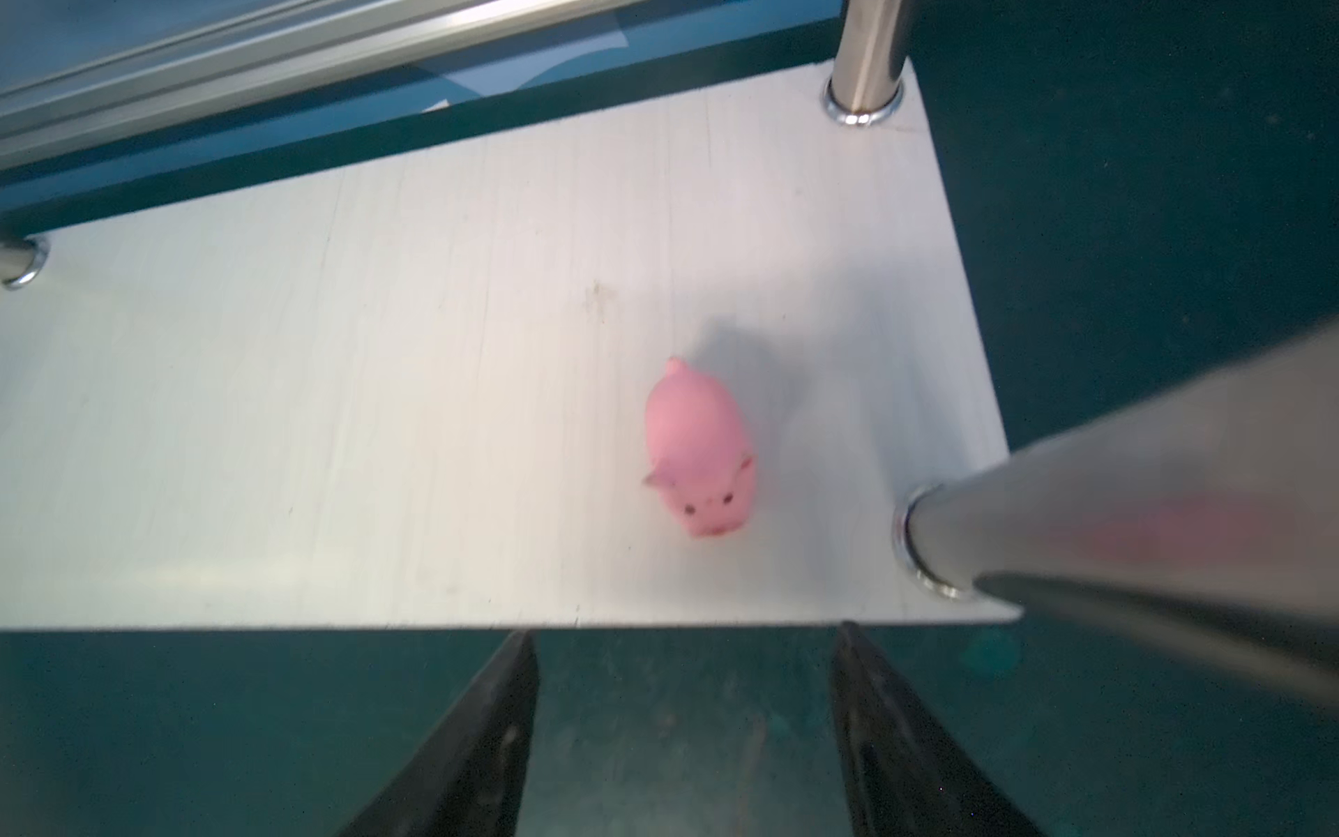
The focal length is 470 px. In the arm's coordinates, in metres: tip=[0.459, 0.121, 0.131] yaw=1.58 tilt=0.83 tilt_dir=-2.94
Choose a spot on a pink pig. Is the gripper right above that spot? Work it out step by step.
Pink pig: pixel (704, 475)
Where the gripper would land: (702, 625)
Gap right in the picture ≈ 0.004 m
Gap up in the picture ≈ 0.038 m
Picture right, in the arm's axes = (cos(yaw), sin(yaw)) = (cos(1.58), sin(1.58)) = (-0.009, 1.000)
Picture up, in the arm's axes = (-sin(yaw), cos(yaw)) = (-1.000, -0.009)
Move = gap right × picture right + gap up × picture up = 0.004 × (-0.009, 1.000) + 0.038 × (-1.000, -0.009) = (-0.038, 0.004) m
Target = tip + move = (0.459, 0.121) + (-0.038, 0.004) = (0.421, 0.125) m
Length of the move = √((-0.038)² + 0.004²) = 0.038 m
Lined up (within 0.02 m)? 0.038 ≥ 0.02, so no
